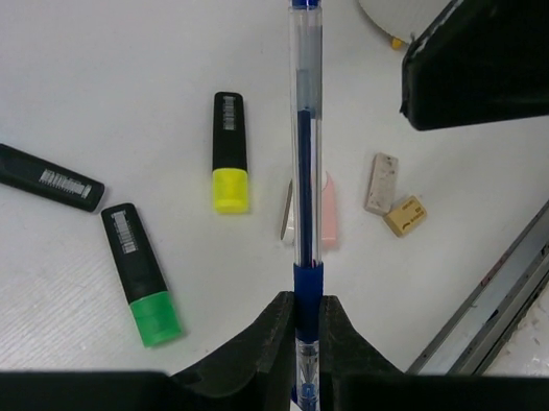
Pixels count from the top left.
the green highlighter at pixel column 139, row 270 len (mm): 104
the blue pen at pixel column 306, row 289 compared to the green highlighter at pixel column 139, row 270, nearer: blue pen
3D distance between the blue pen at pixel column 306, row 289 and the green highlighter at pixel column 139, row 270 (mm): 192
